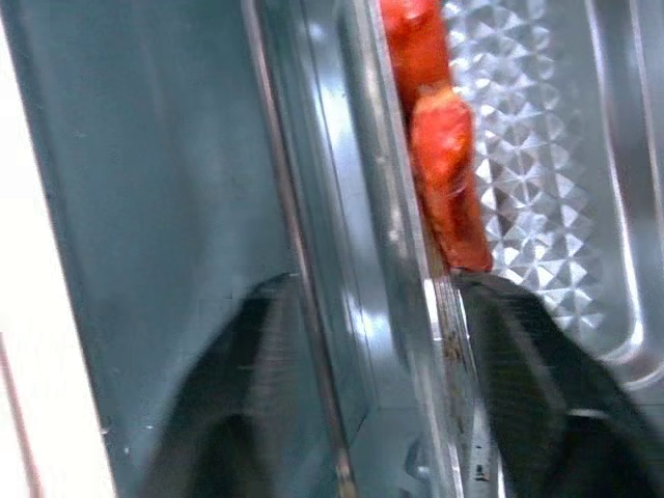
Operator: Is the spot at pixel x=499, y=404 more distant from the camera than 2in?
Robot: Yes
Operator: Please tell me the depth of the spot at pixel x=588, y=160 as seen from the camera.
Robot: Around 0.192m
